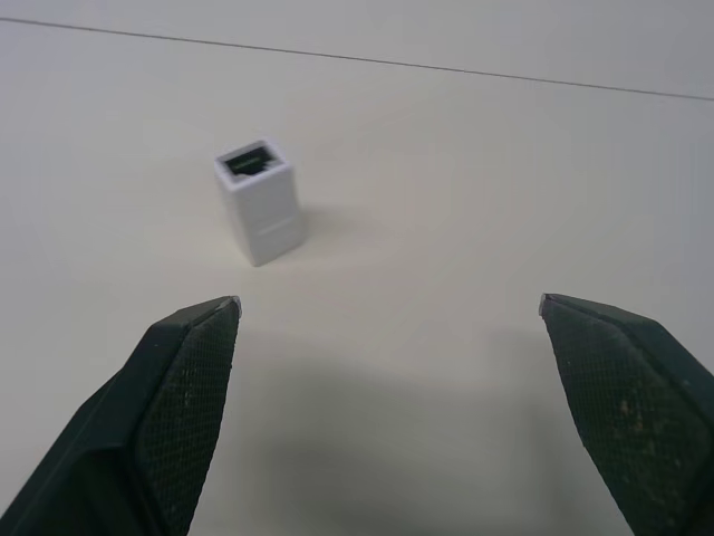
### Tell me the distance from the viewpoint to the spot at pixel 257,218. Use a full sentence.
The camera sees the spot at pixel 257,218 at a depth of 13.3 cm.

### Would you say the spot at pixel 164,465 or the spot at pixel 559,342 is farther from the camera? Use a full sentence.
When the spot at pixel 164,465 and the spot at pixel 559,342 are compared by camera distance, the farther is the spot at pixel 559,342.

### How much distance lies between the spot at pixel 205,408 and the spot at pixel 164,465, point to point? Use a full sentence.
The Euclidean distance from the spot at pixel 205,408 to the spot at pixel 164,465 measures 1.5 cm.

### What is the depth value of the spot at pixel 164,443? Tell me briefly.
The spot at pixel 164,443 sits 6.3 cm from the camera.

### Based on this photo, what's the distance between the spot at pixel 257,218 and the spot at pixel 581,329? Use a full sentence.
The spot at pixel 257,218 and the spot at pixel 581,329 sit about 9.2 cm from each other.

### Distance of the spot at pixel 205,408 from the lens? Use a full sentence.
From where the picture was taken, the spot at pixel 205,408 is about 7.8 cm away.

